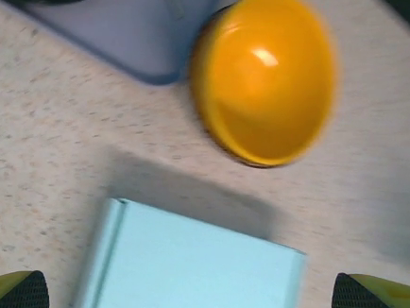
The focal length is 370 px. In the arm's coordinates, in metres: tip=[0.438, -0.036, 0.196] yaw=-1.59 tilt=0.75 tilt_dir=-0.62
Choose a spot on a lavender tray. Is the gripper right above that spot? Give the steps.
Lavender tray: pixel (157, 6)
Where the gripper would land: (70, 234)
Gap right in the image ≈ 0.058 m
Gap up in the image ≈ 0.175 m
Image right, in the arm's axes = (cos(yaw), sin(yaw)) = (cos(-1.59), sin(-1.59)) = (-0.019, -1.000)
Image up, in the arm's axes = (-sin(yaw), cos(yaw)) = (1.000, -0.019)
Move = gap right × image right + gap up × image up = 0.058 × (-0.019, -1.000) + 0.175 × (1.000, -0.019) = (0.174, -0.061) m
New position = tip + move = (0.438, -0.036) + (0.174, -0.061) = (0.612, -0.097) m
Distance to move = √(0.174² + (-0.061)²) = 0.184 m
Lined up (within 0.02 m)? 0.184 ≥ 0.02, so no
